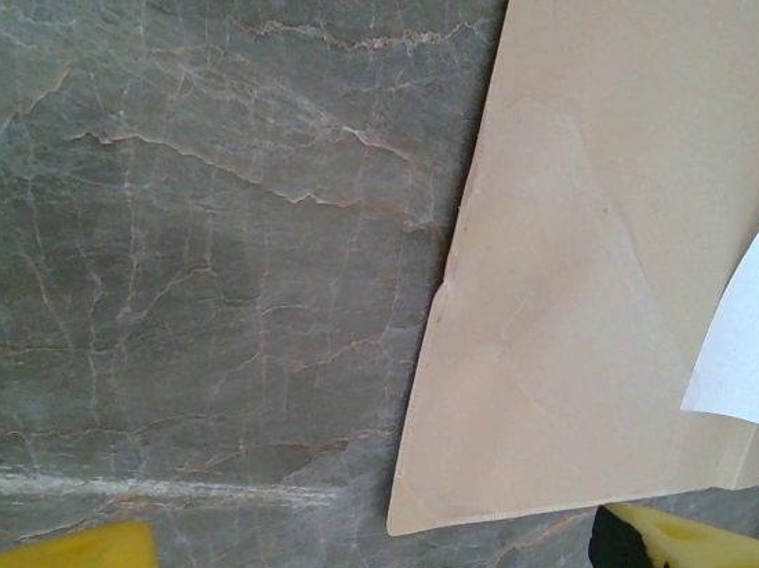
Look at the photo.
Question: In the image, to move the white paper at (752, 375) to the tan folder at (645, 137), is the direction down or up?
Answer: up

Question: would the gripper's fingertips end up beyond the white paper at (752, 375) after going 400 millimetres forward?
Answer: yes

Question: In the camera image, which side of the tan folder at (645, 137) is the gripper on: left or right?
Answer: left

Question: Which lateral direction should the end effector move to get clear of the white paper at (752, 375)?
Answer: left

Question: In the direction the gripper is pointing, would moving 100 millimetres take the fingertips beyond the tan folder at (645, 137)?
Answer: no

